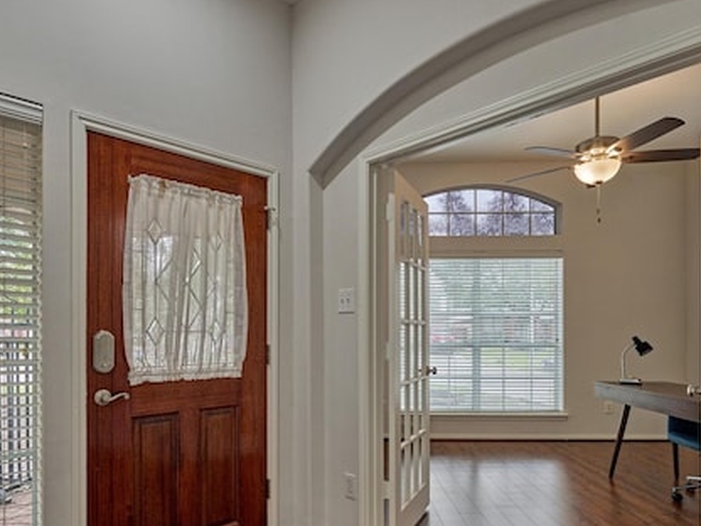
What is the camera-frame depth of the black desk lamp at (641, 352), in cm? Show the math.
Edge pixels: (640, 336), (621, 384)
Actual span across the view ~ 41.1 cm
Span in the image = sqrt((640 - 621)**2 + (384 - 336)**2) = 52 px
Focal length ~ 530 px
Depth = focal length * actual span / span in the image = 530 * 41.1 / 52 = 418.9 cm
